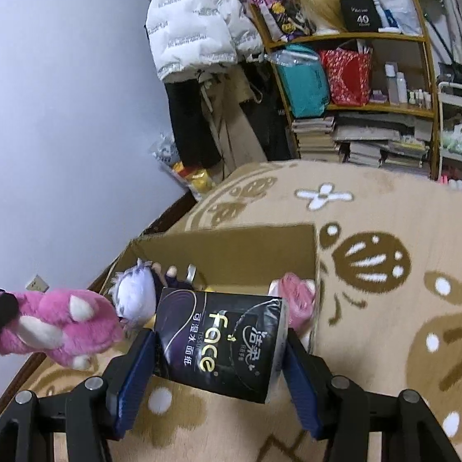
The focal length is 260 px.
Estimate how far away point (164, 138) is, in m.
1.148
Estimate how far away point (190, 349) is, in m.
0.111
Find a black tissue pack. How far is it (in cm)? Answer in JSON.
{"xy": [222, 340], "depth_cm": 10.6}
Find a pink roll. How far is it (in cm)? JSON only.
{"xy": [296, 295], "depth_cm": 19.3}
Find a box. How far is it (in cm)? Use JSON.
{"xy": [238, 245], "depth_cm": 29.0}
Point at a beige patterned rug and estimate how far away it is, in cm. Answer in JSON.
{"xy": [403, 324], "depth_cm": 23.6}
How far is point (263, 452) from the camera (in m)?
0.210
